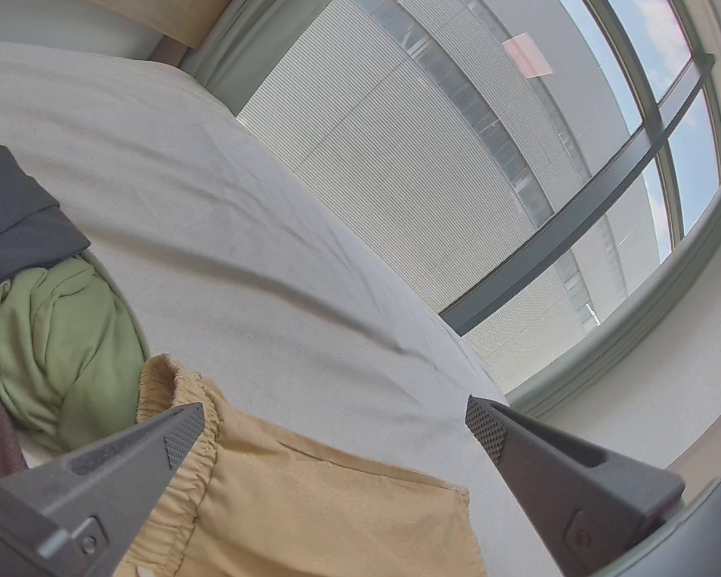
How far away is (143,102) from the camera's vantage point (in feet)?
1.16

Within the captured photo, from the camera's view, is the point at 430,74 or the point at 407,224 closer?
the point at 430,74

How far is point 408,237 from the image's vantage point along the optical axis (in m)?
1.22

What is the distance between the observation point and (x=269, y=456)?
0.656 ft

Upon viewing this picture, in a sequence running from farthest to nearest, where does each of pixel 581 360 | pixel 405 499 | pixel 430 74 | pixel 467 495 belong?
pixel 581 360, pixel 430 74, pixel 467 495, pixel 405 499

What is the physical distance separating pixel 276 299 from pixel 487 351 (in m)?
1.42

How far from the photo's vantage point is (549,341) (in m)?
1.50

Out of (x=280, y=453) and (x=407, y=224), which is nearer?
(x=280, y=453)

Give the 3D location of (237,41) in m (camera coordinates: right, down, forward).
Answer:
(-0.370, -0.776, 0.632)

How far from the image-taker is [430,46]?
82.5 centimetres

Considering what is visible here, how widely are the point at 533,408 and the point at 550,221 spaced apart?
1.16 m

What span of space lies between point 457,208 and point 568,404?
152.7 cm

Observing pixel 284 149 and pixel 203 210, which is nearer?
pixel 203 210

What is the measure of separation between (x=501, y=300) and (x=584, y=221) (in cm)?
55.7

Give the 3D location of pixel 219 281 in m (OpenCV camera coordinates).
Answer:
(-0.152, -0.006, 0.279)

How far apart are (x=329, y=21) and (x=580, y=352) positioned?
2.05 meters

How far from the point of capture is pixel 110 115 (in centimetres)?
26.0

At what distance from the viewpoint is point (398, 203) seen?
44.63 inches

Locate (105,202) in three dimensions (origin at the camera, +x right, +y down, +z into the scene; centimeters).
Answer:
(-24.3, -7.9, 19.5)

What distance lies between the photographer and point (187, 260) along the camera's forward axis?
0.839 feet

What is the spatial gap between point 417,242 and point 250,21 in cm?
105.7

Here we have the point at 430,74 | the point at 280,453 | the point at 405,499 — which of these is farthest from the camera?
the point at 430,74

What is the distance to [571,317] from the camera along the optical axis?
143.8cm
